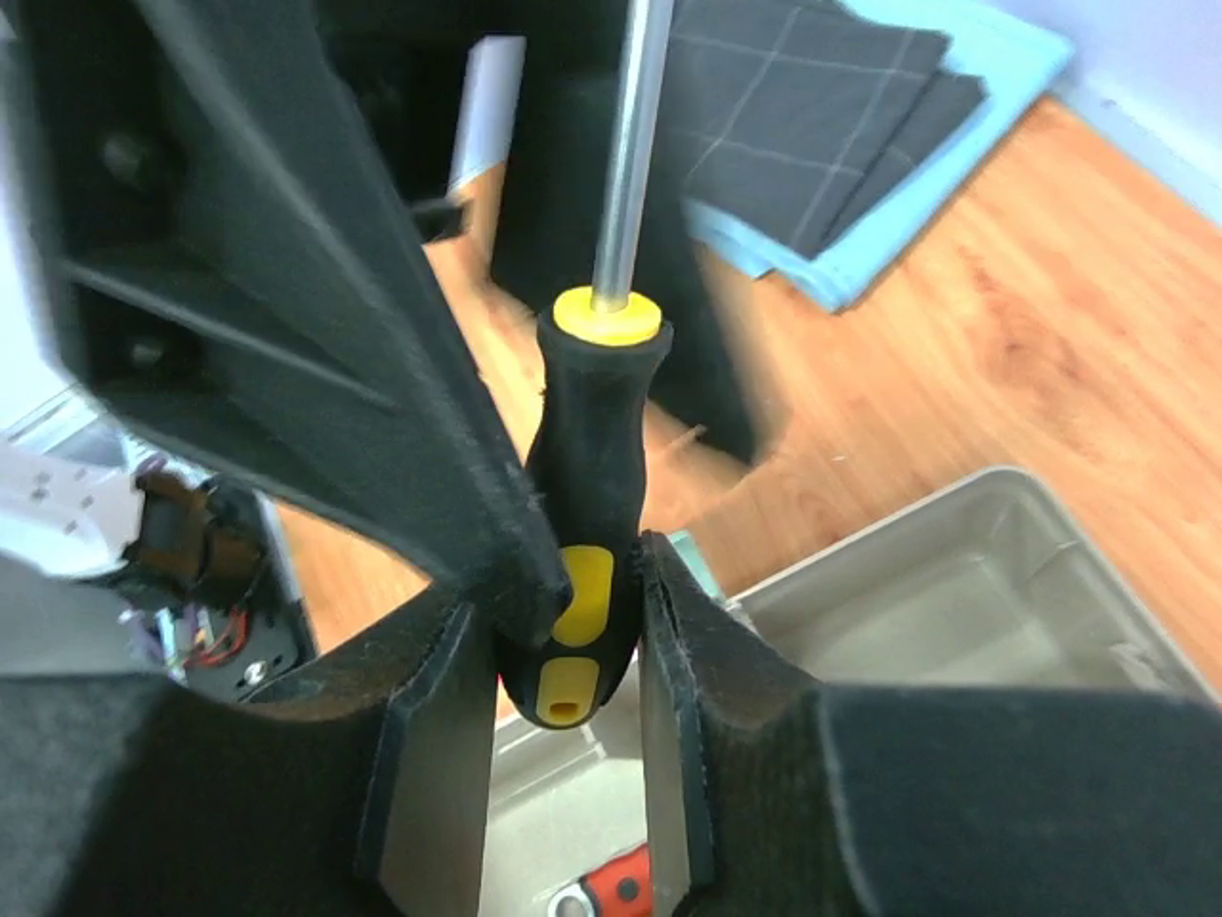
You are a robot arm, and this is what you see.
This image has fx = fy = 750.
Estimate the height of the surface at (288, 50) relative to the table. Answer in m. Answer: 0.459 meters
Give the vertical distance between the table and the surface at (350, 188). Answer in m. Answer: 0.450 meters
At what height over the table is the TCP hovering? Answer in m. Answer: 0.367 meters
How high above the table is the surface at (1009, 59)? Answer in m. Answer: 0.026 meters
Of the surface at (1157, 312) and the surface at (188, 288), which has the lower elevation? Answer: The surface at (1157, 312)
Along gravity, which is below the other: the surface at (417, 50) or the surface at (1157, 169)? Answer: The surface at (1157, 169)
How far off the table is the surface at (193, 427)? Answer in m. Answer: 0.426 meters
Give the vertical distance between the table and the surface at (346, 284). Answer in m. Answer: 0.445 meters
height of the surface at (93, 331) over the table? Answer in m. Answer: 0.440 meters
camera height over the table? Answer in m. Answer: 0.505 meters
